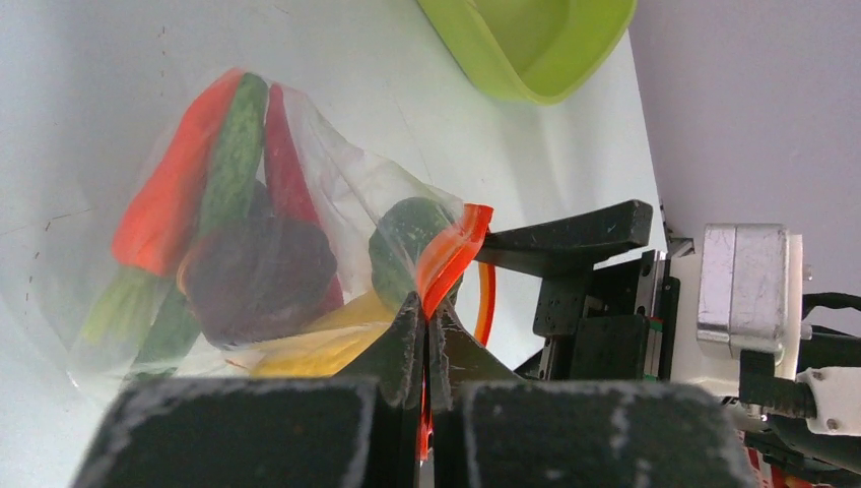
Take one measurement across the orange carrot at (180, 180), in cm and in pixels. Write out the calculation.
Physical size ~ 16.7 cm
Edge pixels: (138, 266), (236, 69)
Apparent size = sqrt((236 - 138)**2 + (266 - 69)**2) = 220 px
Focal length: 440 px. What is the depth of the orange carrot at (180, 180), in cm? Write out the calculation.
Depth = focal length * physical size / apparent size = 440 * 16.7 / 220 = 33.4 cm
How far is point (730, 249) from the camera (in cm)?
15.0
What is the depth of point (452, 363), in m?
0.09
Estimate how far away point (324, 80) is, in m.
0.39
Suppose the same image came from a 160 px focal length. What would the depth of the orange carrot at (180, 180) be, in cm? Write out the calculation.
Depth = focal length * physical size / apparent size = 160 * 16.7 / 220 = 12.1 cm
